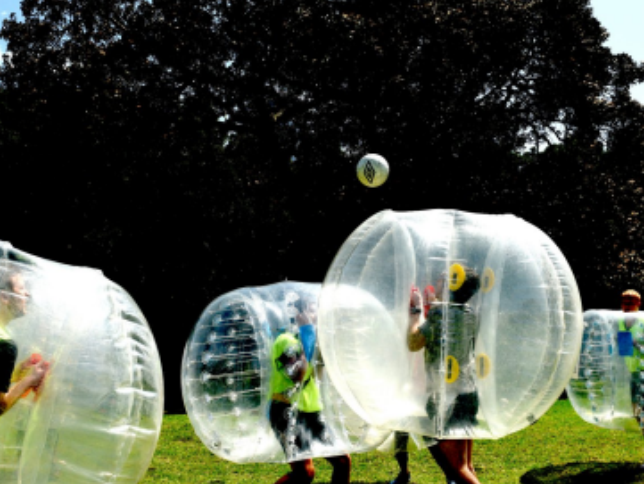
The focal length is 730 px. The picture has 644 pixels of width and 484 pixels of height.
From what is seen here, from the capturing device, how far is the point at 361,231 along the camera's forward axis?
5.21 metres

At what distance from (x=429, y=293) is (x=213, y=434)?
272 centimetres

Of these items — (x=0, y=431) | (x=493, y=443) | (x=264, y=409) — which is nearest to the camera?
(x=0, y=431)

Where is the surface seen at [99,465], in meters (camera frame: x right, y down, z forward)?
(-1.16, 1.16, 3.76)

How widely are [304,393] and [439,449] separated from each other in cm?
144

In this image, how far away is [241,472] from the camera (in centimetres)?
896

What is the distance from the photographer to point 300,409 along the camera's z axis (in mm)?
5953

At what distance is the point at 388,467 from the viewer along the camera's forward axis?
362 inches

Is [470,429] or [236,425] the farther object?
[236,425]

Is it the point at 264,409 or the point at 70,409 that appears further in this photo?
the point at 264,409

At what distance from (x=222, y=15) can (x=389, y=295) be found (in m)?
14.9

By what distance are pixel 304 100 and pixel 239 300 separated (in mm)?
13009

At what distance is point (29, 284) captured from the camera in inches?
153

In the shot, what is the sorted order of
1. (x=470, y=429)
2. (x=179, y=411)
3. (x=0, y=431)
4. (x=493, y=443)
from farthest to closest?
(x=179, y=411) → (x=493, y=443) → (x=470, y=429) → (x=0, y=431)

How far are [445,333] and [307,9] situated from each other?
47.4 ft

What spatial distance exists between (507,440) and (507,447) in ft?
2.33

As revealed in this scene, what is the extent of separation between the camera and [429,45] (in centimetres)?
1706

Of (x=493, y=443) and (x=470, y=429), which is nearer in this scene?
(x=470, y=429)

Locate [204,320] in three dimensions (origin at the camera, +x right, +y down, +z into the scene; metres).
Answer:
(-1.10, 0.74, 6.80)

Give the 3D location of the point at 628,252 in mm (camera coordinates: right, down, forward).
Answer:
(8008, 284, 18873)

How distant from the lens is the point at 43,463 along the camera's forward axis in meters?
3.63

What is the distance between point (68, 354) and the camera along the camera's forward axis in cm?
377

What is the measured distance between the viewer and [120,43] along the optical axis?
17733 millimetres
